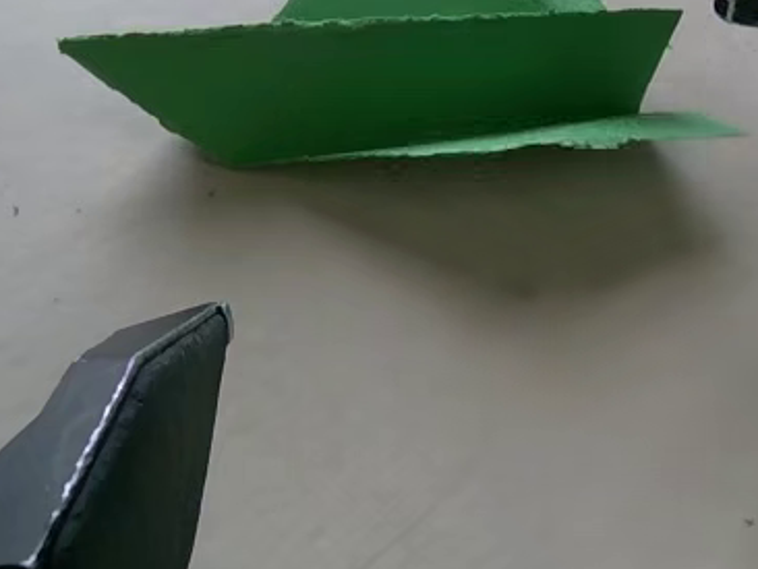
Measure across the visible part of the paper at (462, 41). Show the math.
Physical size ~ 12.5 cm
Edges: (80, 63), (671, 29)
Size in pixels = sqrt((671 - 80)**2 + (63 - 29)**2) = 592 px
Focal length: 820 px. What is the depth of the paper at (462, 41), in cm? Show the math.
Distance = focal length * physical size / size in pixels = 820 * 12.5 / 592 = 17.3 cm
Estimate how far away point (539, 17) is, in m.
0.17
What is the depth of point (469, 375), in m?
0.16
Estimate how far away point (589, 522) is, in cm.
14.4
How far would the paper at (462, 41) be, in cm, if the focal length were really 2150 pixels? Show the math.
Distance = focal length * physical size / size in pixels = 2150 * 12.5 / 592 = 45.4 cm
